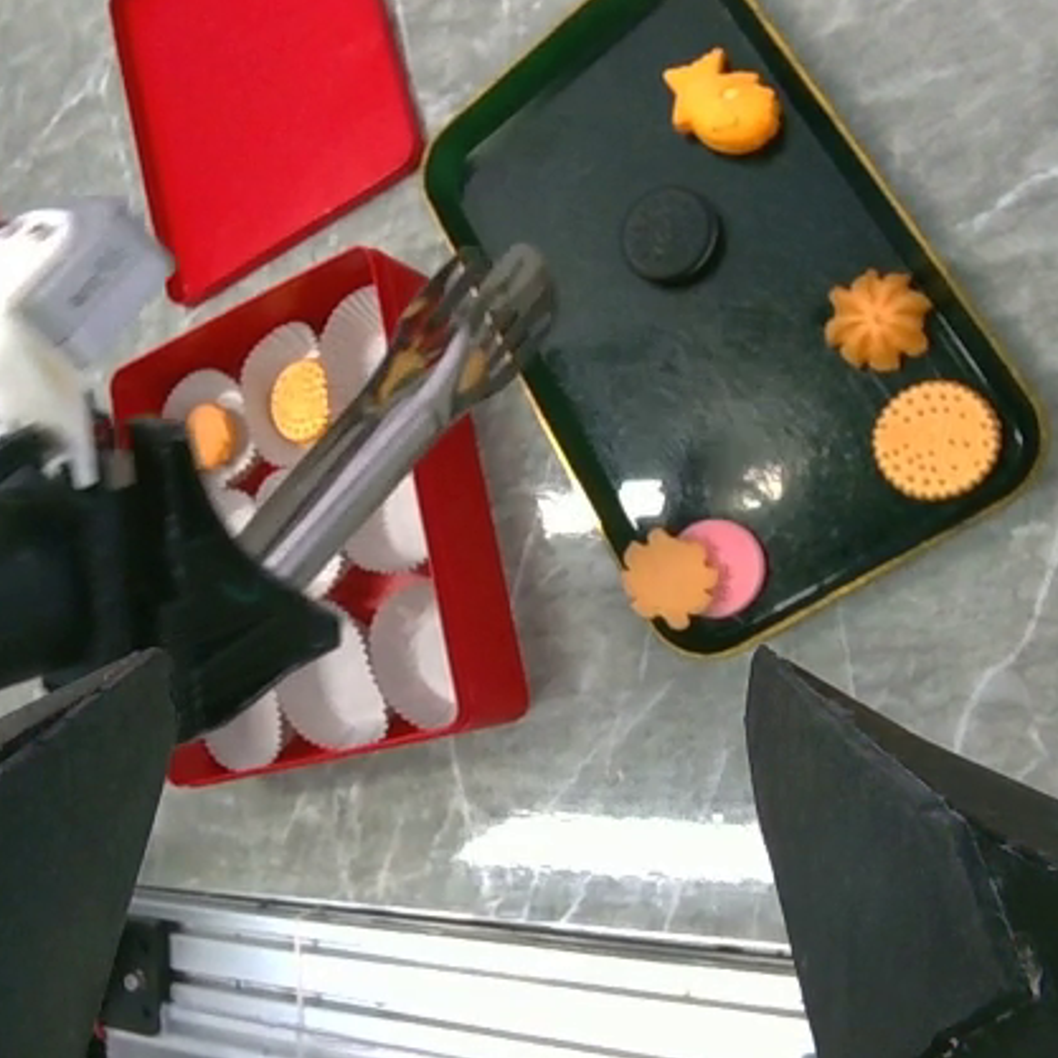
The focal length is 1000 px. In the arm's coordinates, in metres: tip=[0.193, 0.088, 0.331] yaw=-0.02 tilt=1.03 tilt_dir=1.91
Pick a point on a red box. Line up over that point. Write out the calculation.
Red box: pixel (465, 567)
Spot straight below the gripper: (861, 635)
Error right in the picture: about -0.178 m
Error up in the picture: about 0.030 m
Picture right, in the arm's axes = (cos(yaw), sin(yaw)) = (cos(-0.02), sin(-0.02)) = (1.000, -0.020)
Picture up, in the arm's axes = (-sin(yaw), cos(yaw)) = (0.020, 1.000)
Move = error right * picture right + error up * picture up = -0.178 * (1.000, -0.020) + 0.030 * (0.020, 1.000) = (-0.177, 0.034) m
Target = tip + move = (0.193, 0.088) + (-0.177, 0.034) = (0.016, 0.122) m
Length of the move = sqrt((-0.177)^2 + 0.034^2) = 0.180 m
Lined up already (within 0.02 m)? 0.180 >= 0.02, so no
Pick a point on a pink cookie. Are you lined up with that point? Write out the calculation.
Pink cookie: pixel (731, 546)
Spot straight below the gripper: (861, 635)
Error right in the picture: about -0.054 m
Error up in the picture: about 0.039 m
Picture right, in the arm's axes = (cos(yaw), sin(yaw)) = (cos(-0.02), sin(-0.02)) = (1.000, -0.020)
Picture up, in the arm's axes = (-sin(yaw), cos(yaw)) = (0.020, 1.000)
Move = error right * picture right + error up * picture up = -0.054 * (1.000, -0.020) + 0.039 * (0.020, 1.000) = (-0.053, 0.040) m
Target = tip + move = (0.193, 0.088) + (-0.053, 0.040) = (0.140, 0.128) m
Length of the move = sqrt((-0.053)^2 + 0.040^2) = 0.066 m
Lined up (within 0.02 m)? 0.066 >= 0.02, so no
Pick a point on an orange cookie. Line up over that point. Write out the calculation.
Orange cookie: pixel (934, 440)
Spot straight below the gripper: (861, 635)
Error right in the picture: about 0.032 m
Error up in the picture: about 0.080 m
Picture right, in the arm's axes = (cos(yaw), sin(yaw)) = (cos(-0.02), sin(-0.02)) = (1.000, -0.020)
Picture up, in the arm's axes = (-sin(yaw), cos(yaw)) = (0.020, 1.000)
Move = error right * picture right + error up * picture up = 0.032 * (1.000, -0.020) + 0.080 * (0.020, 1.000) = (0.034, 0.079) m
Target = tip + move = (0.193, 0.088) + (0.034, 0.079) = (0.227, 0.167) m
Length of the move = sqrt(0.034^2 + 0.079^2) = 0.086 m
Lined up already (within 0.02 m)? 0.086 >= 0.02, so no
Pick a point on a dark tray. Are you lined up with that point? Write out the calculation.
Dark tray: pixel (698, 402)
Spot straight below the gripper: (861, 635)
Error right in the picture: about -0.071 m
Error up in the picture: about 0.108 m
Picture right, in the arm's axes = (cos(yaw), sin(yaw)) = (cos(-0.02), sin(-0.02)) = (1.000, -0.020)
Picture up, in the arm's axes = (-sin(yaw), cos(yaw)) = (0.020, 1.000)
Move = error right * picture right + error up * picture up = -0.071 * (1.000, -0.020) + 0.108 * (0.020, 1.000) = (-0.069, 0.109) m
Target = tip + move = (0.193, 0.088) + (-0.069, 0.109) = (0.124, 0.197) m
Length of the move = sqrt((-0.069)^2 + 0.109^2) = 0.129 m
Lined up (within 0.02 m)? 0.129 >= 0.02, so no
